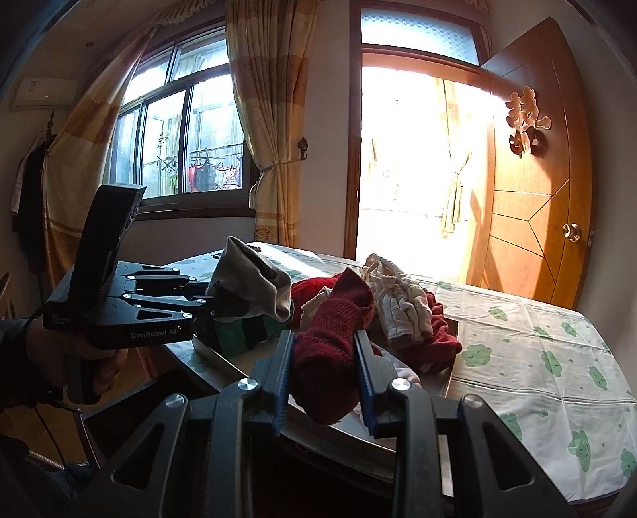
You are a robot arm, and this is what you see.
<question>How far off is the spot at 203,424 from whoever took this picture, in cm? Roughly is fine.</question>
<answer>~6 centimetres</answer>
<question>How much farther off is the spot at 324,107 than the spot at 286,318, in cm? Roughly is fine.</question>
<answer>~92 centimetres</answer>
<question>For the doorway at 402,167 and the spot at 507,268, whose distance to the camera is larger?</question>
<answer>the doorway at 402,167</answer>
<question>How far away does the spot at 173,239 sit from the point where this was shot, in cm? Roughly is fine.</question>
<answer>~145 centimetres</answer>
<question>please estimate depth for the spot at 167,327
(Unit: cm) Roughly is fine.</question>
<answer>~14 centimetres</answer>
